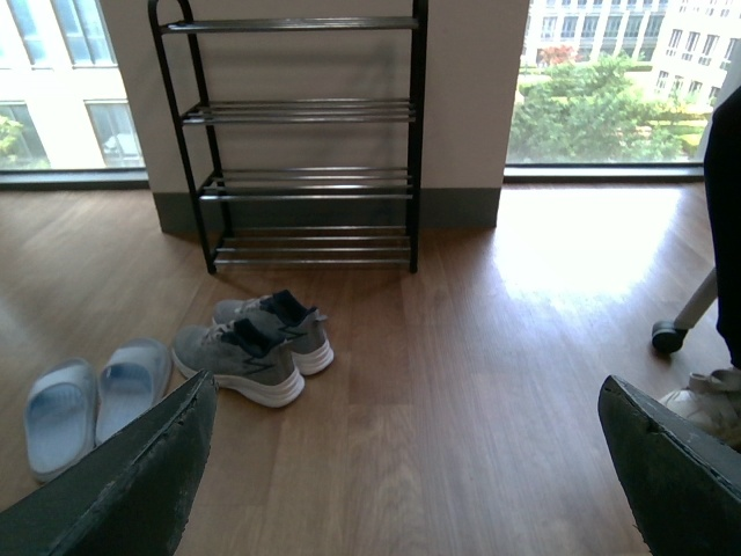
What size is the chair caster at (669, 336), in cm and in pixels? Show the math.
True size ≈ 5.9 cm
Edges: (669, 321), (669, 352)
Size in pixels = 352 - 321 = 31 px
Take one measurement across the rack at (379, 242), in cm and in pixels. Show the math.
True size ≈ 51.9 cm
Edges: (176, 136), (422, 136)
Size in pixels = 422 - 176 = 246 px
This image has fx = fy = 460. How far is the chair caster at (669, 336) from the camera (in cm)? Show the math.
Depth = focal length * true size / size in pixels = 460 * 5.9 / 31 = 87.5 cm
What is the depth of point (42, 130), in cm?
160.5
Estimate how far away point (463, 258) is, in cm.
118.8
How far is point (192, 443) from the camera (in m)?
0.086
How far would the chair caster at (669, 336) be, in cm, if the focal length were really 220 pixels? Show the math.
Depth = focal length * true size / size in pixels = 220 * 5.9 / 31 = 41.9 cm
